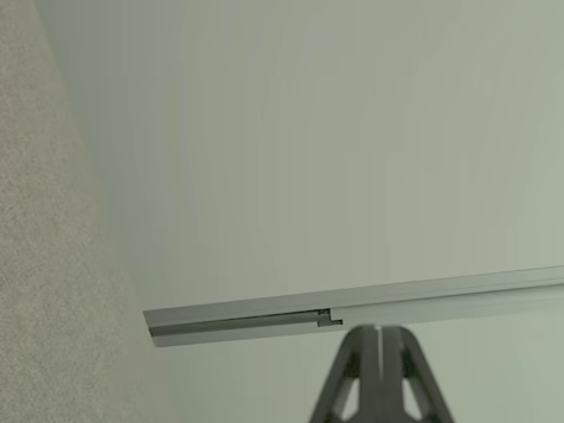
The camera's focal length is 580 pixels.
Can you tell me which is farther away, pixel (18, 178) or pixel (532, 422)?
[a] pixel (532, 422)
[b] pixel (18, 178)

[a]

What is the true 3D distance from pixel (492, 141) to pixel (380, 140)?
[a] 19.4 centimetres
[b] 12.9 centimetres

[b]

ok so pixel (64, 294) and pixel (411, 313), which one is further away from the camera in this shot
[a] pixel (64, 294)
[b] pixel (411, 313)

[b]

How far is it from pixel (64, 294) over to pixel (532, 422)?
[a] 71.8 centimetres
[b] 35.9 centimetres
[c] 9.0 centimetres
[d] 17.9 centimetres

[a]

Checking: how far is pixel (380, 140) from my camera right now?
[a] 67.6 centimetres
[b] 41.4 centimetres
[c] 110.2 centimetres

[a]

